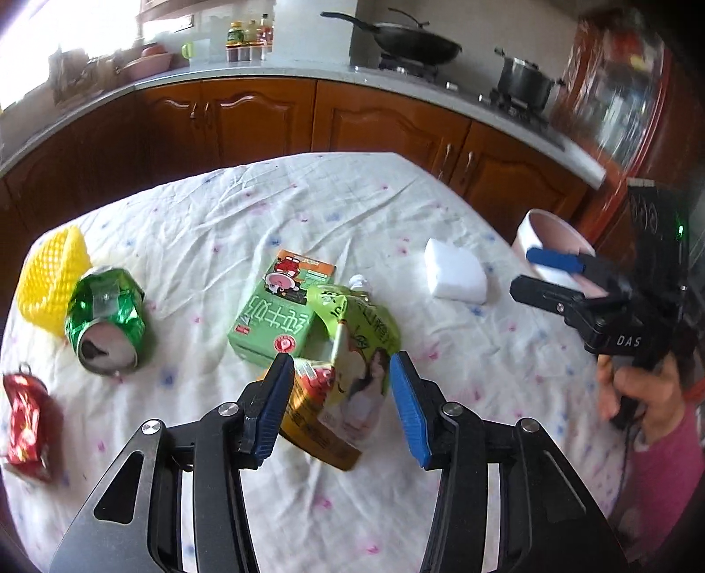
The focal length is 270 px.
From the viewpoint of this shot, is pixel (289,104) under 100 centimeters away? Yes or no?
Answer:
yes
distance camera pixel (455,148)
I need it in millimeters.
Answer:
645
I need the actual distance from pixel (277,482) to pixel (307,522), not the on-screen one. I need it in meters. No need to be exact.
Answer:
0.03
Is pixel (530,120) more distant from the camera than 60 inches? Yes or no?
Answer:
no
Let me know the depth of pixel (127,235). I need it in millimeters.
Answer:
237
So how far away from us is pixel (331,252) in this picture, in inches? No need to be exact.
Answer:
10
